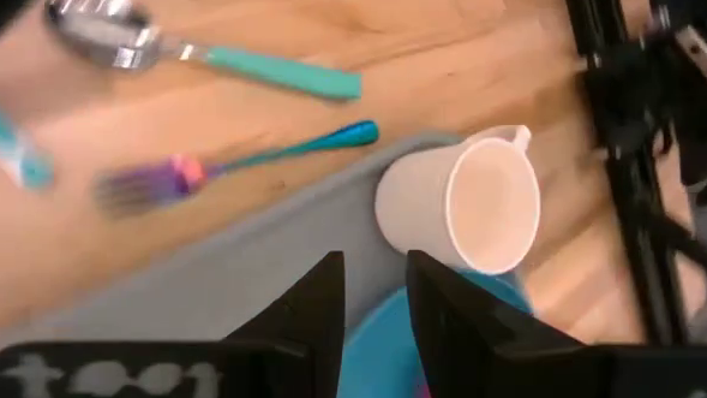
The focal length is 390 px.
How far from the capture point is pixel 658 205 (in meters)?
0.506

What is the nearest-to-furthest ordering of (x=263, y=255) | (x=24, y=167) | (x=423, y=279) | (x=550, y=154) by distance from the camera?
1. (x=423, y=279)
2. (x=24, y=167)
3. (x=263, y=255)
4. (x=550, y=154)

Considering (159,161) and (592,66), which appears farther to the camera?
(592,66)

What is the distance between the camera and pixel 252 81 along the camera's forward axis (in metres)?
0.275

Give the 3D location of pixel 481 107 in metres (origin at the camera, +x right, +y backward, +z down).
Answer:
(0.128, -0.392, -0.091)

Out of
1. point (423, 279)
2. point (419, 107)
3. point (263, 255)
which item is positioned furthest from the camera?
point (419, 107)

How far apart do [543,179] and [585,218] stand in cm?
9.9

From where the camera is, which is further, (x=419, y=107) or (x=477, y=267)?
(x=419, y=107)

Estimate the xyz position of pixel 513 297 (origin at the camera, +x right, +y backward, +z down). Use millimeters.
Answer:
(147, -360, 91)

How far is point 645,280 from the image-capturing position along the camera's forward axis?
20.87 inches

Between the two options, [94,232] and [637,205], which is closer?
[94,232]

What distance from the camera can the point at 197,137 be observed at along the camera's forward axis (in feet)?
0.839

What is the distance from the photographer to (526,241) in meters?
0.276

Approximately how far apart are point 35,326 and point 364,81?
0.903 ft

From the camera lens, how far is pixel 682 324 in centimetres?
55.9

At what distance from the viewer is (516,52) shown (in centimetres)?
42.2

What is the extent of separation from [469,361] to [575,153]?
1.582 feet

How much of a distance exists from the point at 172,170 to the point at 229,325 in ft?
0.361

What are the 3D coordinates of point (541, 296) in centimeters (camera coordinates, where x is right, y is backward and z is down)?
(20.8, -43.2, 10.8)

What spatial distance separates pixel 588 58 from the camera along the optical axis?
474 mm

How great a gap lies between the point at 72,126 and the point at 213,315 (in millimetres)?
143

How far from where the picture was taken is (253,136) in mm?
274

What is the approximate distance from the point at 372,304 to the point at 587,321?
0.319m
